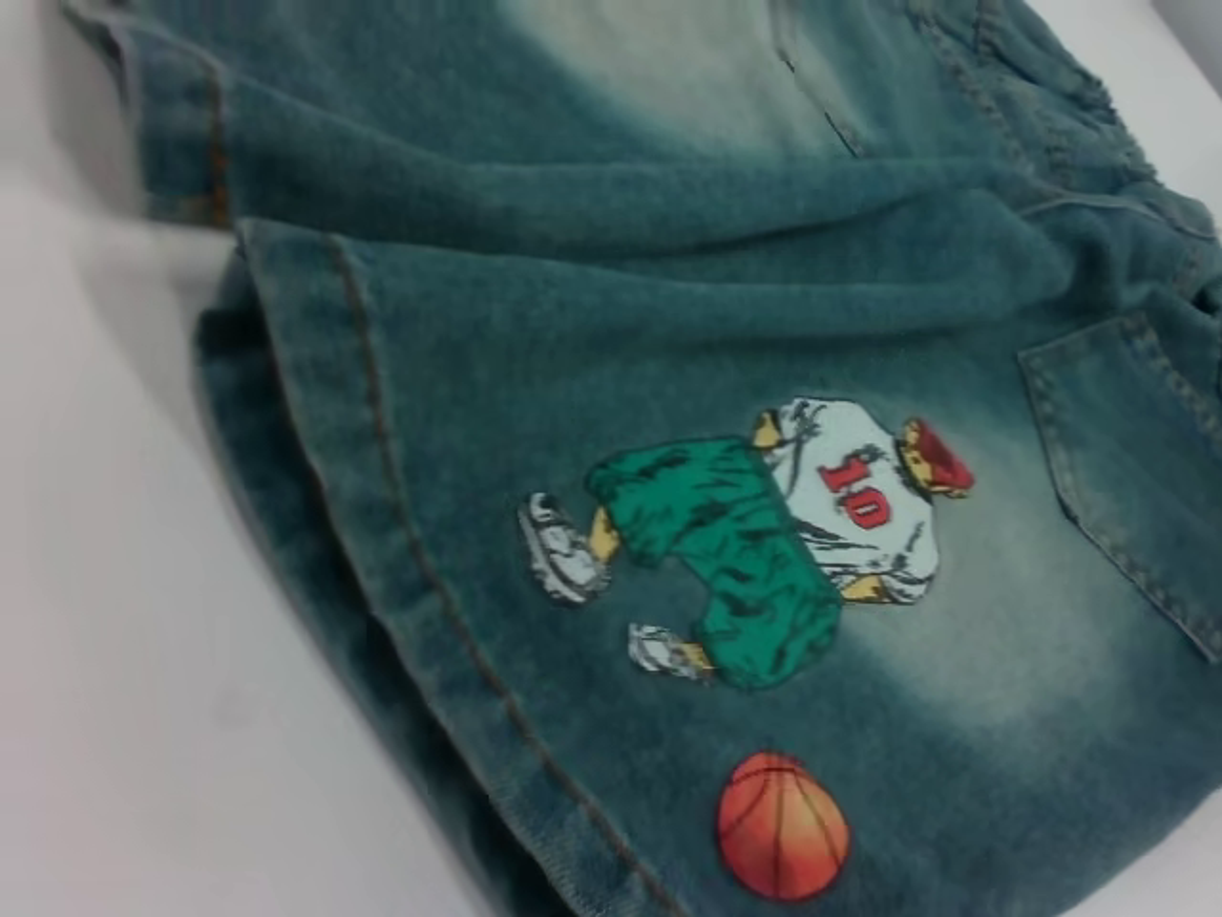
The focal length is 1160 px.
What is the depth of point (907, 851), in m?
0.238
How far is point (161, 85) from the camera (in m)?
0.205
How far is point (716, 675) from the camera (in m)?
0.235
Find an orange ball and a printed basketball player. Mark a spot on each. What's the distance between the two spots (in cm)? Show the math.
Orange ball: pixel (781, 824), depth ~ 22.4 cm
Printed basketball player: pixel (781, 533), depth ~ 27.1 cm
Gap across the image ~ 5.3 cm
Depth gap = 27.1 - 22.4 = 4.7 cm
Straight-line distance = sqrt(gap across the image**2 + depth gap**2) = sqrt(5.3**2 + 4.7**2) = 7.1 cm
